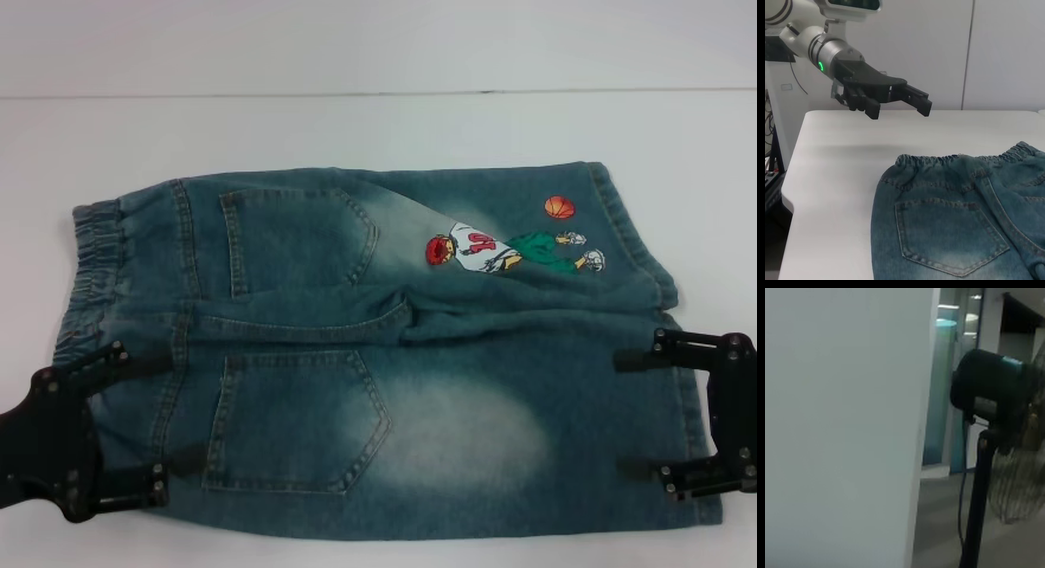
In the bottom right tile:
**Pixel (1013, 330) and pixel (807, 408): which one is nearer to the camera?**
pixel (807, 408)

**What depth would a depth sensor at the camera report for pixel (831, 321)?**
about 102.6cm

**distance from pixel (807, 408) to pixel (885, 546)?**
about 19.9cm

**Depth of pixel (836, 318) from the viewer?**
about 102.3cm

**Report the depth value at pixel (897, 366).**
about 100.2cm

